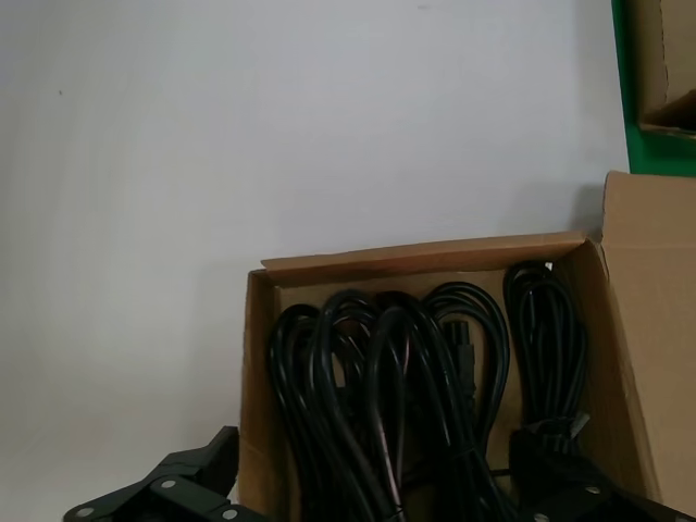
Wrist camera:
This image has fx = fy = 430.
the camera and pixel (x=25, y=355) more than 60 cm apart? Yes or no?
No
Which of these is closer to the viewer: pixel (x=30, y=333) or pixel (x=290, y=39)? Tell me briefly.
Should be pixel (x=30, y=333).
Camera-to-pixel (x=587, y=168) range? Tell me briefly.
29.4 cm.
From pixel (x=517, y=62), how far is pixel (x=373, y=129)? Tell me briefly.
Close to 11.9 cm.
